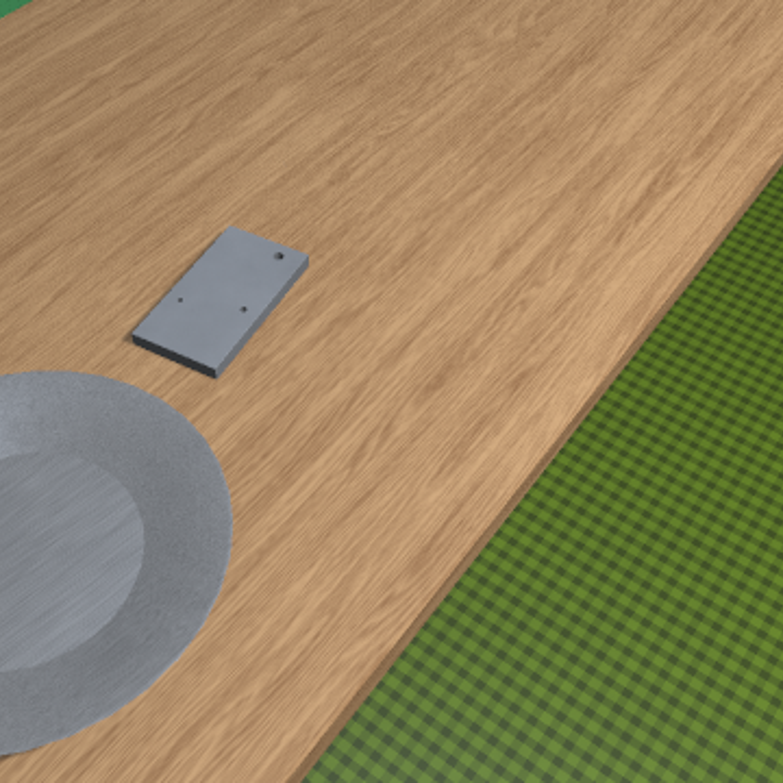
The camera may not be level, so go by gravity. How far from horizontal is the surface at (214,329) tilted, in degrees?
Roughly 0 degrees.
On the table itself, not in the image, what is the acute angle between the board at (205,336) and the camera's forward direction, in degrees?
Roughly 24 degrees.
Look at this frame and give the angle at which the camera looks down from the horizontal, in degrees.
Roughly 50 degrees.
